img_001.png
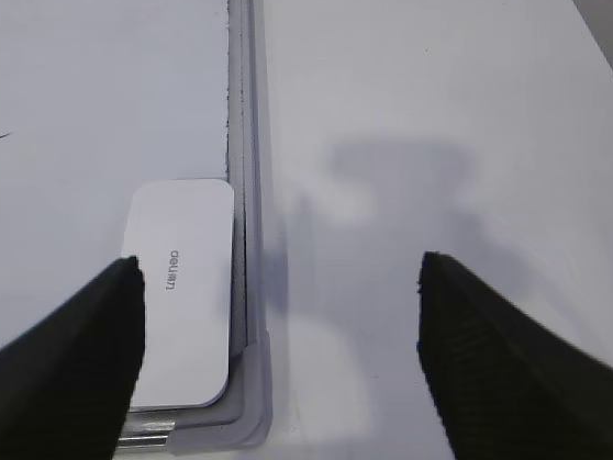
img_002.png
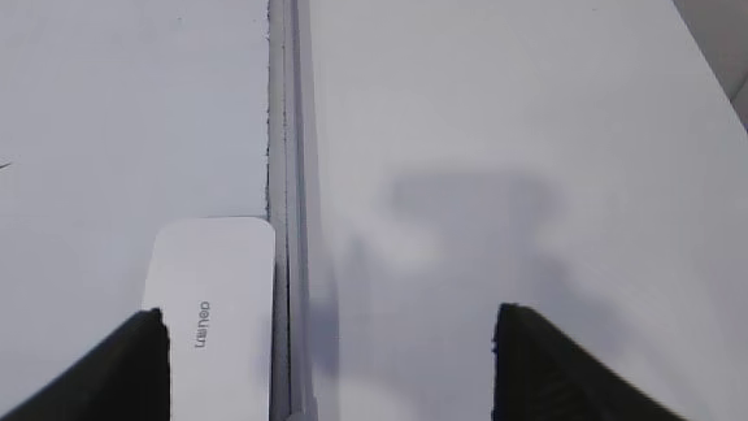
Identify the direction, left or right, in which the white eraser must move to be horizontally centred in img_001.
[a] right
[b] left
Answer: a
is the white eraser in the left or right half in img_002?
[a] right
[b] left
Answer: b
